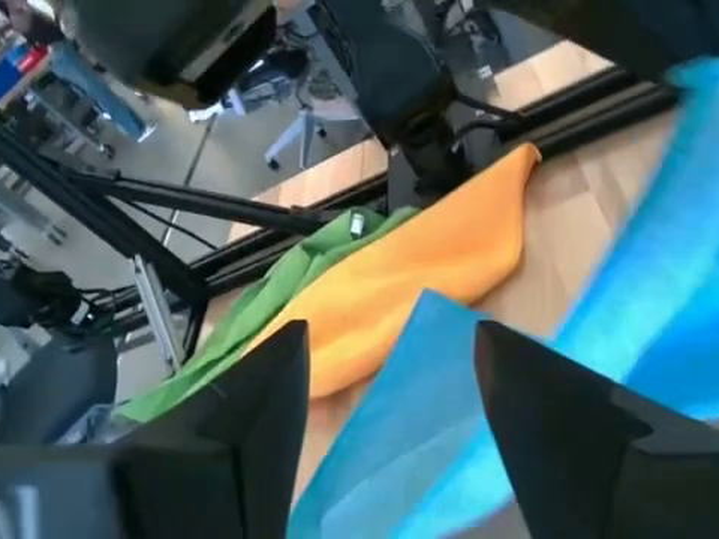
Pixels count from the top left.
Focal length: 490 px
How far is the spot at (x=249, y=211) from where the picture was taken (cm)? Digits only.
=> 54.2
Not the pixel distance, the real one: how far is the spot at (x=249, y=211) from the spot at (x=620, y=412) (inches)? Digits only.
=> 20.1
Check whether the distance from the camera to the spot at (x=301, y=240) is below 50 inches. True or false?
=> True
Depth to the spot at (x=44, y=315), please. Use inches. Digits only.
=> 28.1
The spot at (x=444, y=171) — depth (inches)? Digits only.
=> 19.0
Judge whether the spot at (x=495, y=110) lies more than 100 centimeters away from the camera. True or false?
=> False
